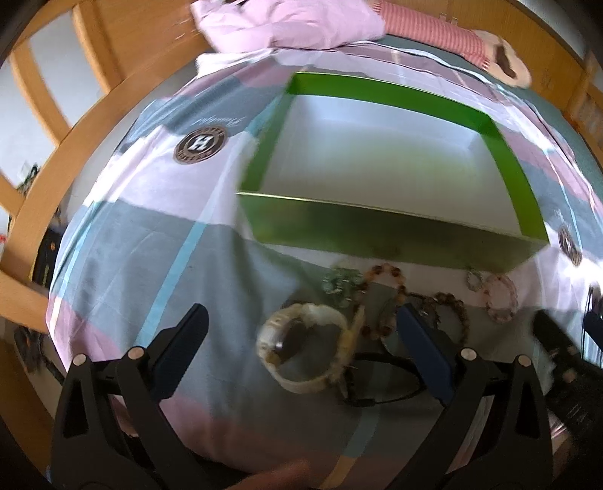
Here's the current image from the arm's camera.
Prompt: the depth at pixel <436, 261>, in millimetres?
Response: about 183 millimetres

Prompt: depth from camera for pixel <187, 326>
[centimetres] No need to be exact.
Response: about 8 centimetres

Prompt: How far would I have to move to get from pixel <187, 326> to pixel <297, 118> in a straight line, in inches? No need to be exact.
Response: about 11 inches

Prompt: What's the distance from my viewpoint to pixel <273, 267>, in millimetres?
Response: about 197 millimetres

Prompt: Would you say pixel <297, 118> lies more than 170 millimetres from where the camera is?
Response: yes

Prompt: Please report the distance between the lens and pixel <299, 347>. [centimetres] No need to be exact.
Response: about 15 centimetres

